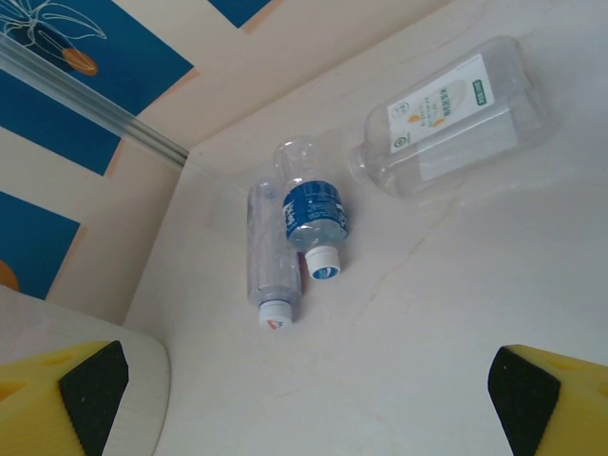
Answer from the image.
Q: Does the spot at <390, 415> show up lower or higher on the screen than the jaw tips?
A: lower
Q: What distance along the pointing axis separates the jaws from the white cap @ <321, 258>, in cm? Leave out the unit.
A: 22.8
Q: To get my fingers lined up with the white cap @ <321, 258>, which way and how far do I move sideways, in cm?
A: right: 1.4
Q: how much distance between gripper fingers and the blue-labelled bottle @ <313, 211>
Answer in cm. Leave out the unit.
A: 26.7
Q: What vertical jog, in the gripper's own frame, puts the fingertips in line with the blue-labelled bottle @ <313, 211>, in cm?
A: down: 7.4
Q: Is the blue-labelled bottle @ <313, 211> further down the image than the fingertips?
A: no
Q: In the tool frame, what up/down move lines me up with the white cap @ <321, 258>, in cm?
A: down: 10.9
